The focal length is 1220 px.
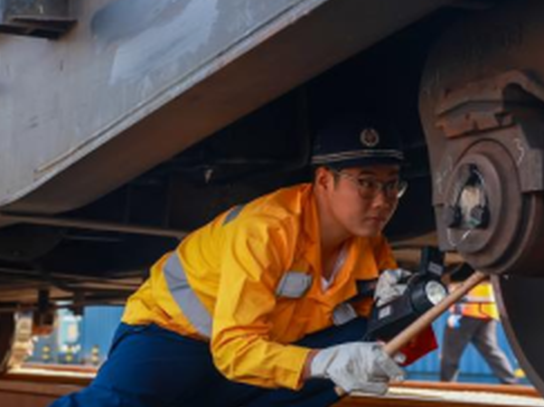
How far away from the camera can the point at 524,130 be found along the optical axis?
2.92 m

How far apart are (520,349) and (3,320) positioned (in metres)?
7.77

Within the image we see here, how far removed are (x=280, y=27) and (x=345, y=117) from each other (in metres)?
0.77

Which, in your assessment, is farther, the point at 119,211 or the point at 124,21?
the point at 119,211

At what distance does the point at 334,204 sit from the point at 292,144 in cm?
90

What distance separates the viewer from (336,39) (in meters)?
2.91

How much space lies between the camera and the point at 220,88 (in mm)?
3227

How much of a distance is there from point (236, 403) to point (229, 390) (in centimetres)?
6

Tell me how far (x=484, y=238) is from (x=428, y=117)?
0.43 meters

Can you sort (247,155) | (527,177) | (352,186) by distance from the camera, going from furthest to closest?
(247,155)
(352,186)
(527,177)

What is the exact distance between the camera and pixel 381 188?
11.8 feet

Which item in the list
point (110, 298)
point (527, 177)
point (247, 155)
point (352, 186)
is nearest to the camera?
point (527, 177)

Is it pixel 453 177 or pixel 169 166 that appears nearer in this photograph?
pixel 453 177

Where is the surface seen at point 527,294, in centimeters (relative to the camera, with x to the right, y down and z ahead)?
(68, 24, 340)

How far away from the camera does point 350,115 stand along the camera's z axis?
368cm

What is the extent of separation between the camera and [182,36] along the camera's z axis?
3314mm

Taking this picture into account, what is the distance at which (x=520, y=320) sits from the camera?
11.0ft

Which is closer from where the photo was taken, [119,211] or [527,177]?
[527,177]

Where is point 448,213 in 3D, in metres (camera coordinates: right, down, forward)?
(0.44, 0.02, 3.11)

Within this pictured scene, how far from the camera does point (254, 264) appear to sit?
11.0 feet

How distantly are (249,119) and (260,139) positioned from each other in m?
0.09

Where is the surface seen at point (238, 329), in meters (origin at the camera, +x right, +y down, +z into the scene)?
(-0.09, 0.34, 3.29)

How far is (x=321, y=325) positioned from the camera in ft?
12.3
